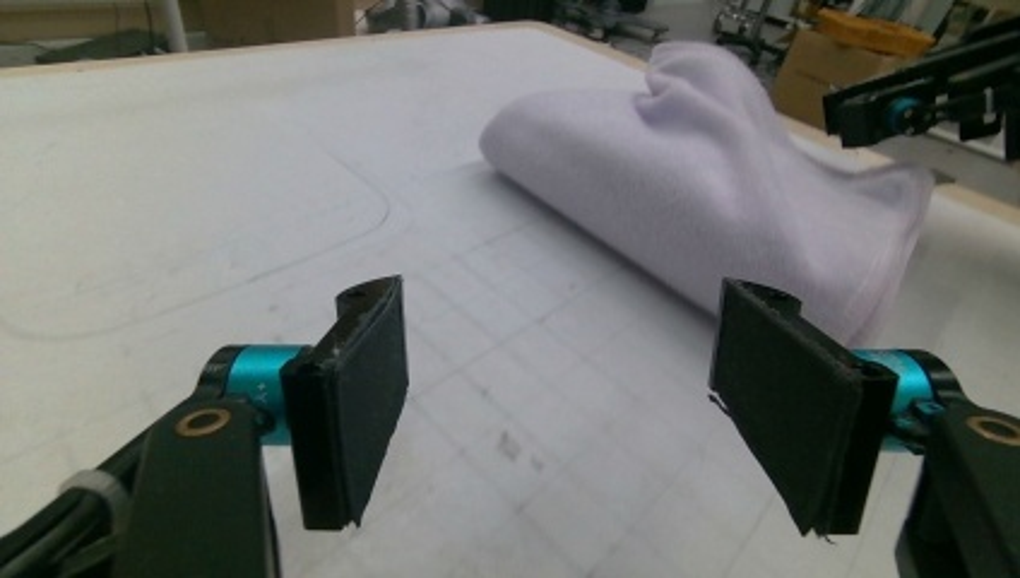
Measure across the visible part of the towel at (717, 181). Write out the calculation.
Actual size: about 17.3 cm
Endpoints: (560, 89), (899, 287)
Apparent size = sqrt((899 - 560)^2 + (287 - 89)^2) = 393 px
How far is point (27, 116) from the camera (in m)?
0.257
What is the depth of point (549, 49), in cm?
49.5
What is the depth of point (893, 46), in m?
2.183
